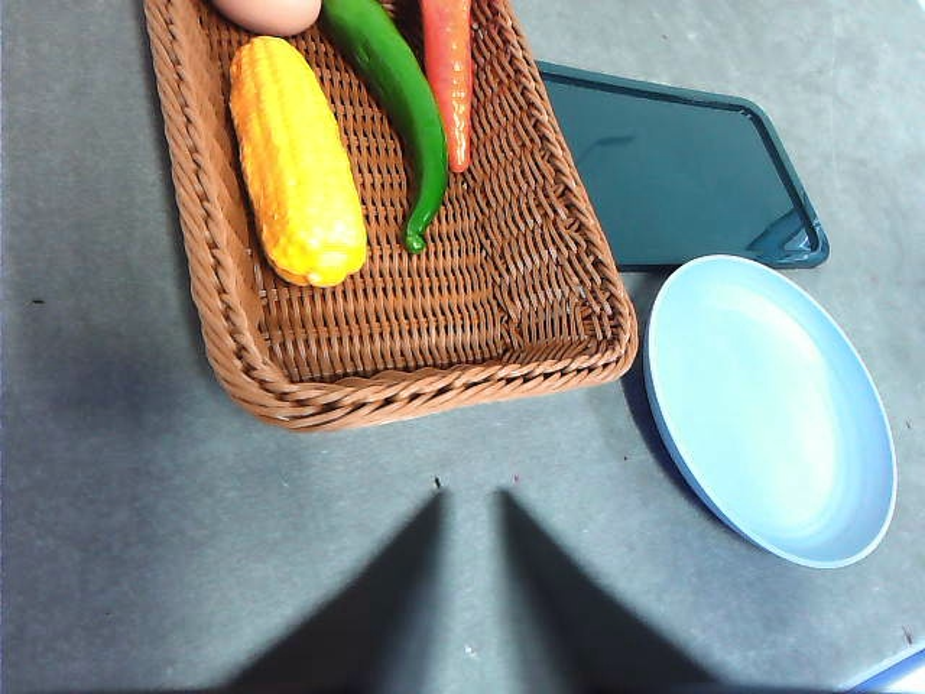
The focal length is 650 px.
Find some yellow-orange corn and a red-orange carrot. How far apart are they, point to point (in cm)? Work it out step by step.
Yellow-orange corn: at (297, 161), depth ≈ 27.6 cm
Red-orange carrot: at (450, 74), depth ≈ 36.3 cm
Offset in the image plane ≈ 9.5 cm
Depth offset = 36.3 − 27.6 = 8.7 cm
Total distance = √(offset in the image plane² + depth offset²) = √(9.5² + 8.7²) = 12.9 cm
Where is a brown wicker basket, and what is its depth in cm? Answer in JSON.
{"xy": [435, 392], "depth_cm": 26.3}
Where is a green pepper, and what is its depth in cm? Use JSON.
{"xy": [392, 87], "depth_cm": 35.4}
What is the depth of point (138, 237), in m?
0.30
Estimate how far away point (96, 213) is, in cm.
29.3
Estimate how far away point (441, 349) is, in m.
0.33
